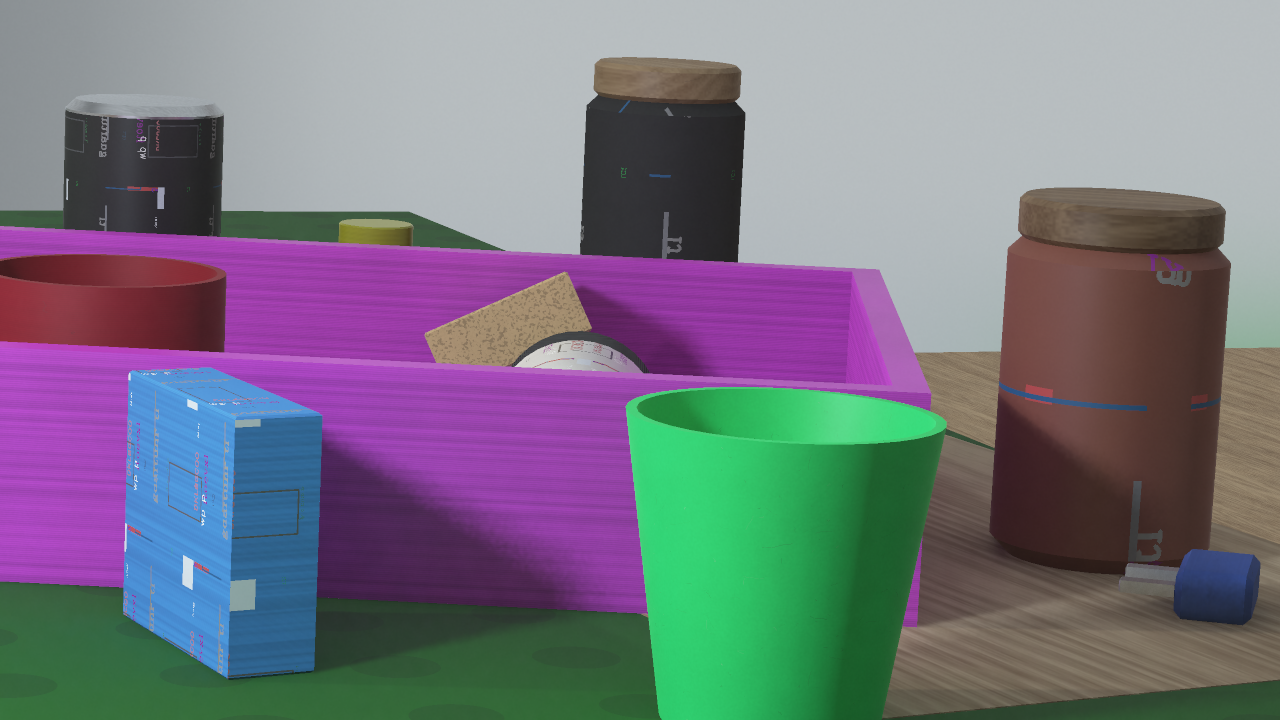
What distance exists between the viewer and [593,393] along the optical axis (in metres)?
1.049

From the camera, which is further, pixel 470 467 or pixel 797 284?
pixel 797 284

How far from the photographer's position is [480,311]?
124.6cm

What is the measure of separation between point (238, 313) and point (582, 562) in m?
0.326

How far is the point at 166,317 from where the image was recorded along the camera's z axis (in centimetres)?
109.3

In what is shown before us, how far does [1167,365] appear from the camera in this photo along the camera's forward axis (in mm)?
1135

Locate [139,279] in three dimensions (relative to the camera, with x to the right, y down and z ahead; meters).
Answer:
(-0.173, -0.028, 1.161)

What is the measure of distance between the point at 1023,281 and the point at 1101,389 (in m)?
0.047

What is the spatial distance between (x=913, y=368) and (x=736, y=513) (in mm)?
215

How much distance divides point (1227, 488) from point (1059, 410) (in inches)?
159.30

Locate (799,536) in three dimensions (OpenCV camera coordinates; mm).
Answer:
(42, 47, 892)

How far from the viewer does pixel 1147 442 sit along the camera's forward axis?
1.137 m

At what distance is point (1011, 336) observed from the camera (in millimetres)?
1158

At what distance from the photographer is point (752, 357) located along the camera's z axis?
1338 millimetres

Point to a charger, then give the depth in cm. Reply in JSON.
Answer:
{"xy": [1201, 585], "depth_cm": 108.0}

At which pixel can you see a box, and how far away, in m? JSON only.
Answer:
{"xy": [222, 520], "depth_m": 0.953}

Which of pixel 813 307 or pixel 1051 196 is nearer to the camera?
pixel 1051 196

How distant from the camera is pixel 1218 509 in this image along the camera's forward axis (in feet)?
16.223

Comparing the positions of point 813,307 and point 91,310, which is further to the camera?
point 813,307
